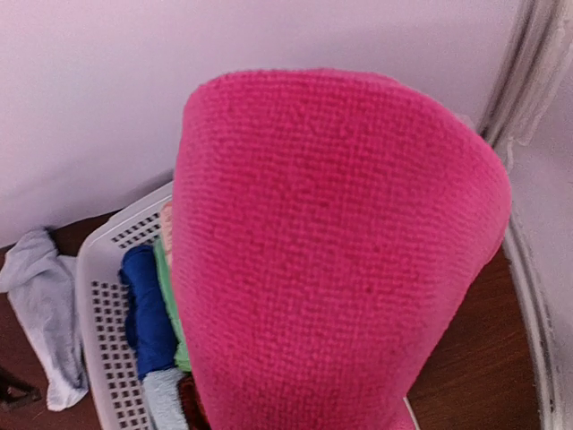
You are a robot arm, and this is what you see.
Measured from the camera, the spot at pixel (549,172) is 26.6 cm away.
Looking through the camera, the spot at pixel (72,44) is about 18.9 cm away.
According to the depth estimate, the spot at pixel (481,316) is 27.5 cm from the camera.
